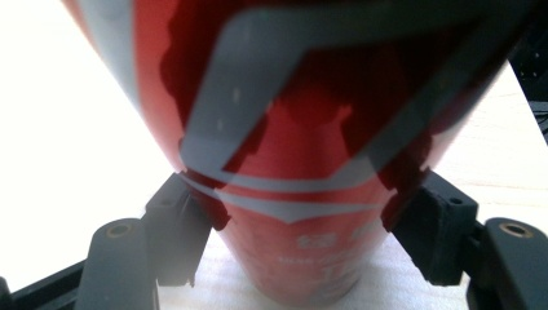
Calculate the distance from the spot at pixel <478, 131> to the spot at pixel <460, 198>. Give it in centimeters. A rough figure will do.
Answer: 12 centimeters
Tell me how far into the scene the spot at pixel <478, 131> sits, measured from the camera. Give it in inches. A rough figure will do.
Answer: 6 inches
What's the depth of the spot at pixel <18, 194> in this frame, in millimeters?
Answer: 163 millimeters
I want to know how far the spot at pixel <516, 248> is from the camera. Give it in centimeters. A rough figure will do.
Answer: 6 centimeters
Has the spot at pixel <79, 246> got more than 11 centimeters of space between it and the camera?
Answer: yep
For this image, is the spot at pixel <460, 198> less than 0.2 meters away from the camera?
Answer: yep
